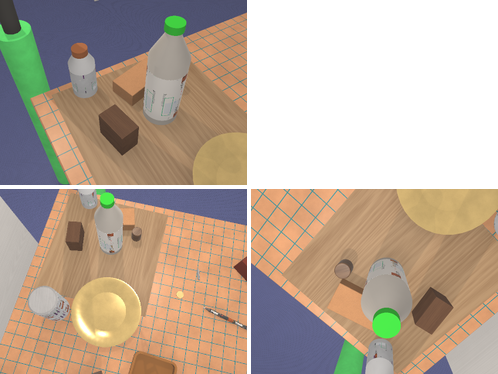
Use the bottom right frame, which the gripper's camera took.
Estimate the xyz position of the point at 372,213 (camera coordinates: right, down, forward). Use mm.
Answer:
(-3, -123, 409)

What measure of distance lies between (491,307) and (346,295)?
0.284 metres

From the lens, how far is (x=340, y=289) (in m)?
0.418

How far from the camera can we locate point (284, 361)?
5.011 ft

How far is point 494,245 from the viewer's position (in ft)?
1.360

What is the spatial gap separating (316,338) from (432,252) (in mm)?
1220

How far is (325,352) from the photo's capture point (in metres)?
1.493

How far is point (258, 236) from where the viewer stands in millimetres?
432

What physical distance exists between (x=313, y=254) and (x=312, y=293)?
0.079m

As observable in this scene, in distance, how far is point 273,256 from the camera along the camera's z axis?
0.441 meters

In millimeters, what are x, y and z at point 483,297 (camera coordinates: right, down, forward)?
(211, 31, 443)

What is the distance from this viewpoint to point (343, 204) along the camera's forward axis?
1.335 ft

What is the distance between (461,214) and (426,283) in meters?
0.137

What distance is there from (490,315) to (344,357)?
0.513 metres

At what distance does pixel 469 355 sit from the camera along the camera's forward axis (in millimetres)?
870

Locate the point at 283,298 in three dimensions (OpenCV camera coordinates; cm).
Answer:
(-55.7, 10.5, 139.8)

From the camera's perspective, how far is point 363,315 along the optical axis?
43.1 centimetres
